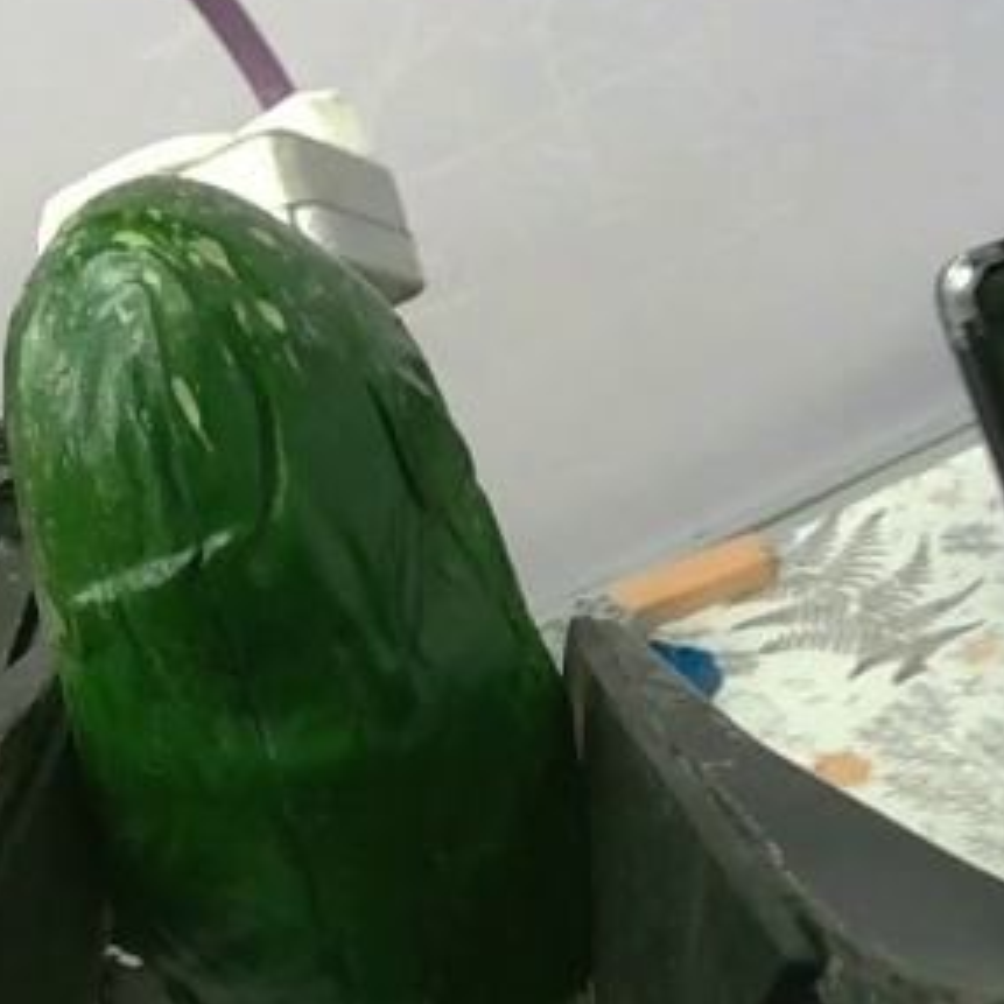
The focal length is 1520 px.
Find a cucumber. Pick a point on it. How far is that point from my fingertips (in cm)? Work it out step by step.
Where the fingertips would meet: at (345, 655), depth ≈ 14.9 cm
Cucumber: at (292, 662), depth ≈ 10.1 cm
Ahead = object depth − fingertip depth = 10.1 − 14.9 = -4.8 cm
Right of the fingertips ≈ -0.3 cm
Down from the fingertips ≈ -0.5 cm
Total distance = √(ahead² + right² + down²) = √((-4.8)² + (-0.3)² + (-0.5)²) = 4.8 cm
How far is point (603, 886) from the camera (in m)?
0.121
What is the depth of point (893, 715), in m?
0.611
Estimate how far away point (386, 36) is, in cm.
68.0
